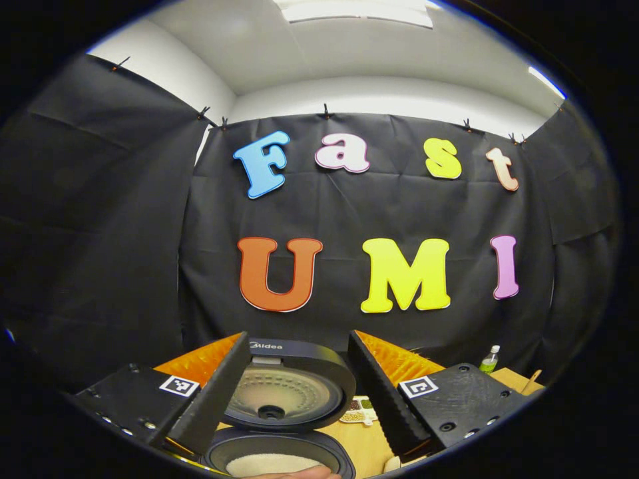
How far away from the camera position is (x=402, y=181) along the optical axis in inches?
28.96

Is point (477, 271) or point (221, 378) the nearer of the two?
point (221, 378)

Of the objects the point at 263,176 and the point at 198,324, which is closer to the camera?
the point at 198,324

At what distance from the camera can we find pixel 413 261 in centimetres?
66.8

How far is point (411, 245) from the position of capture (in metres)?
0.684

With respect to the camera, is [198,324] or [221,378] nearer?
[221,378]

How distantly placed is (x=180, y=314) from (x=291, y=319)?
0.441 m

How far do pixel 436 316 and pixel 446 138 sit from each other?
2.951 ft

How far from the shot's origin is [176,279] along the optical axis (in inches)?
25.78

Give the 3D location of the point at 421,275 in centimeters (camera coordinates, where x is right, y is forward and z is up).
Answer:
(34.5, 65.2, -13.5)

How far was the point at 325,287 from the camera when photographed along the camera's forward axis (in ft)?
2.193

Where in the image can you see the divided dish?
[359, 412]

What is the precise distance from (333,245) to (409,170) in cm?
45.5

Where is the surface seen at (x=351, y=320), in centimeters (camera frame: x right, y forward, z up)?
(10.5, 63.7, -29.6)

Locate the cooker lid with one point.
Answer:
(289, 388)

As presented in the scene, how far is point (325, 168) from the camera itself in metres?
0.788

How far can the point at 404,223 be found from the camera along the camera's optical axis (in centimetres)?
69.8

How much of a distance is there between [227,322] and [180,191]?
24.21 inches

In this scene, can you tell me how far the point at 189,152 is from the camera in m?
0.754

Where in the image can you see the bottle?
(488, 359)

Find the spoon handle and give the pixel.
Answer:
[532, 380]
